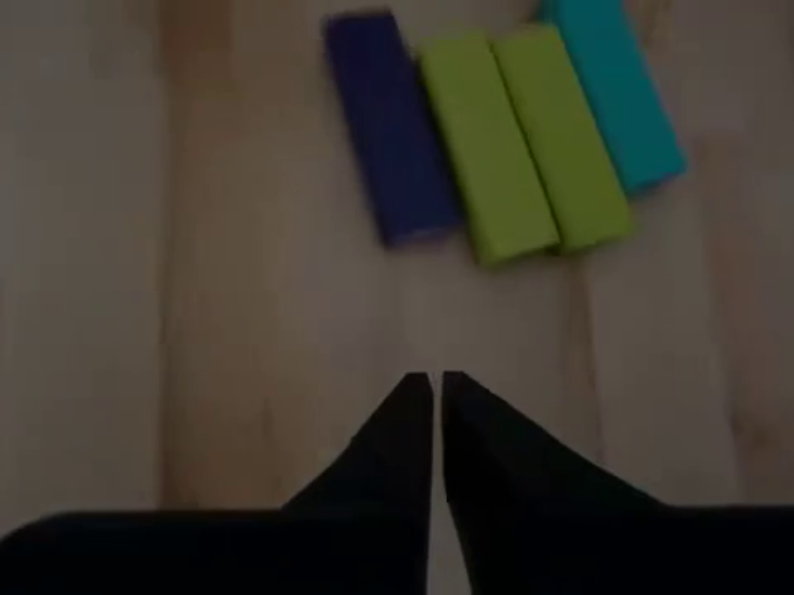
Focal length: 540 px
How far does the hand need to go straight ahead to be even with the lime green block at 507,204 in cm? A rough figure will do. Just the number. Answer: 7
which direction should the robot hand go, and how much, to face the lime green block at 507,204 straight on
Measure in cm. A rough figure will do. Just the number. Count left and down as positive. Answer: [-3, -3]
